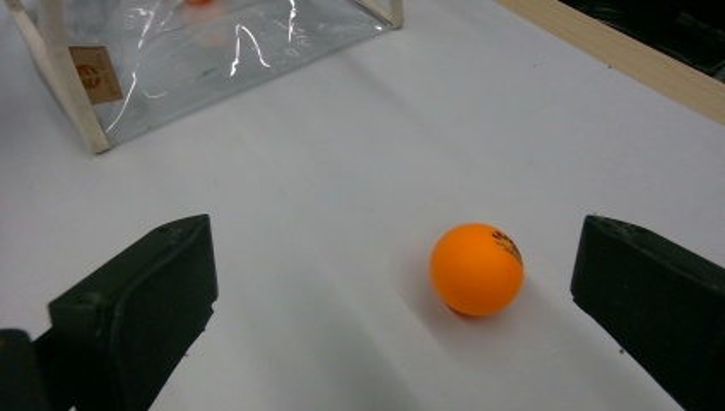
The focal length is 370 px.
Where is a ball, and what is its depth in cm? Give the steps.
Position in the image: (476, 268)
Opposite edges: (442, 236), (509, 302)
Apparent size = sqrt((509 - 442)^2 + (302 - 236)^2) = 94 px
Real size: about 3.8 cm
Depth = focal length * real size / apparent size = 370 * 3.8 / 94 = 15.0 cm
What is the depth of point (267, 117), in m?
0.248
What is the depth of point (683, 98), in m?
0.300
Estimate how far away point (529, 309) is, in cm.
17.5
